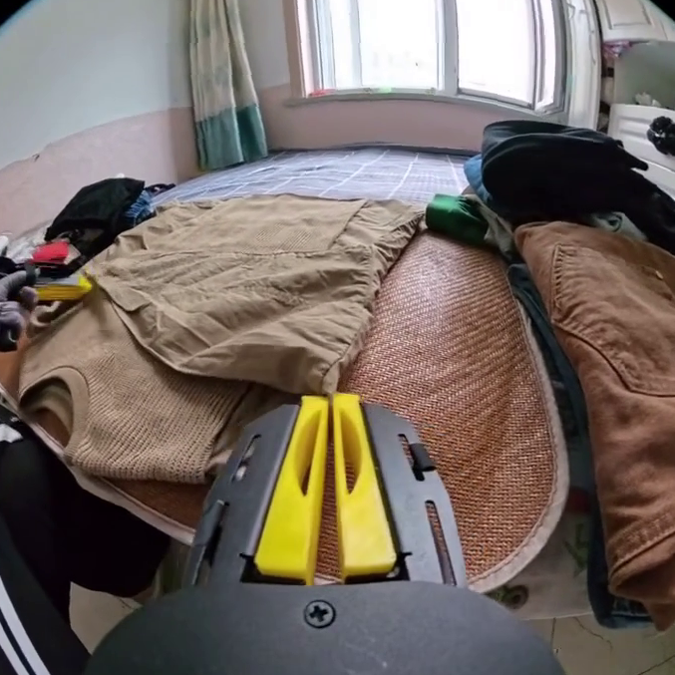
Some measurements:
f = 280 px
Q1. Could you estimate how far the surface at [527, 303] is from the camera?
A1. 34.7 centimeters.

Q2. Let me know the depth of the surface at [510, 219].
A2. 41.3 centimeters.

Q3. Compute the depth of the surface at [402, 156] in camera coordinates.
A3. 178.4 centimeters.

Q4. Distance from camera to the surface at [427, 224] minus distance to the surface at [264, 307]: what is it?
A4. 19.9 centimeters.

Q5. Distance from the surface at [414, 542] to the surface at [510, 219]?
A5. 51.9 centimeters.

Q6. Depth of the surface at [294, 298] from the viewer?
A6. 38.8 centimeters.

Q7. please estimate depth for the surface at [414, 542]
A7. 5.4 centimeters.

